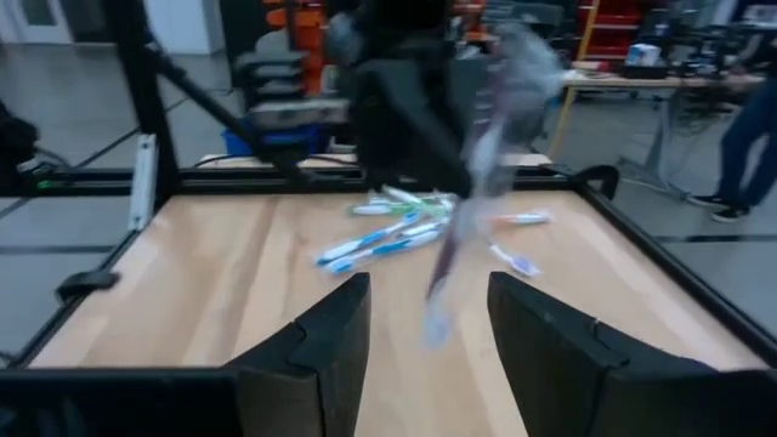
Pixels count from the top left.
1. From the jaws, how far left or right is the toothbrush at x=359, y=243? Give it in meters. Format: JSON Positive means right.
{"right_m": -0.054}
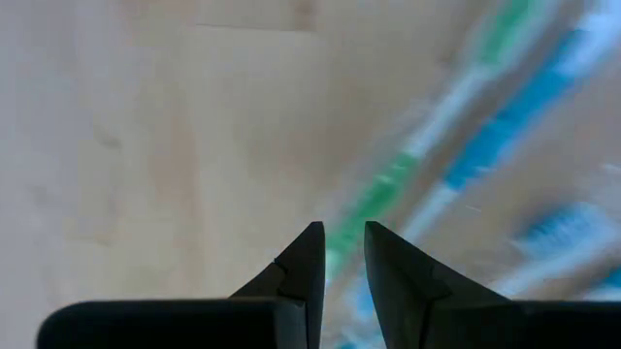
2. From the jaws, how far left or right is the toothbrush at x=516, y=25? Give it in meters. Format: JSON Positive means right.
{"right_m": 0.056}
